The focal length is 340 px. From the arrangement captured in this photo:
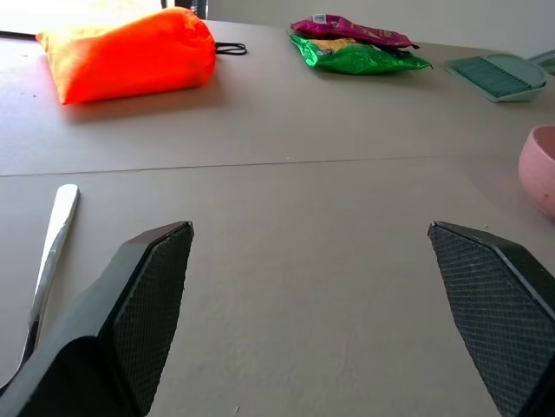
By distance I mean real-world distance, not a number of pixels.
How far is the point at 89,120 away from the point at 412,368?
0.311m

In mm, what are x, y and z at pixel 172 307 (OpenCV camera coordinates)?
(-26, 24, 84)

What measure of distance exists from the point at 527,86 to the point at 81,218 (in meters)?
0.658

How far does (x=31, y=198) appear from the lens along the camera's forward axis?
22.0cm

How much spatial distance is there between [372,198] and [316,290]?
113 millimetres

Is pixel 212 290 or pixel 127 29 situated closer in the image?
pixel 212 290

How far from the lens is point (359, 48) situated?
0.494m

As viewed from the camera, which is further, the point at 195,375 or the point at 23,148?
the point at 23,148

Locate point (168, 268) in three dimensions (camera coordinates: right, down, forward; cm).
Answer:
(-2.6, 1.4, 8.2)

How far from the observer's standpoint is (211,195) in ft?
0.834

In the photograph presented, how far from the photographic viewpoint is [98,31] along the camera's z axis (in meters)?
0.333

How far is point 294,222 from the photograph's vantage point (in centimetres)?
25.0

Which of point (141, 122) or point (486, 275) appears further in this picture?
point (141, 122)

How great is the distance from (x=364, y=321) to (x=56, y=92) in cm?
33.3

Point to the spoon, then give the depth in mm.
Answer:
(50,253), 194 mm

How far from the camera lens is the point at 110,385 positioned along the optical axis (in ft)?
0.199

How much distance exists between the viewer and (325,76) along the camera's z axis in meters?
0.480

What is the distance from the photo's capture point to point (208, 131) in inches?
12.52
